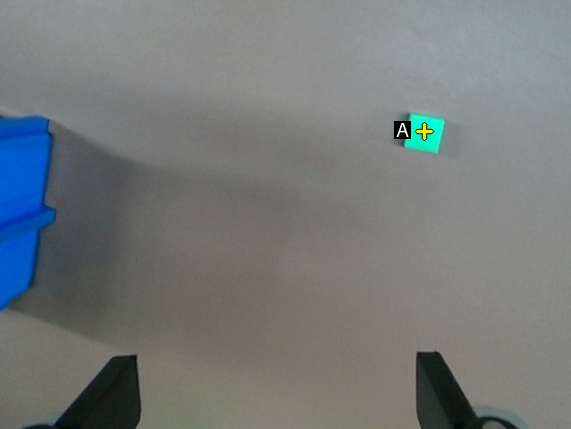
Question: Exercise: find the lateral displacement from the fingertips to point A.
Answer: 13.5 centimeters right

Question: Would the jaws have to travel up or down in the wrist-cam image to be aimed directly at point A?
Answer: up

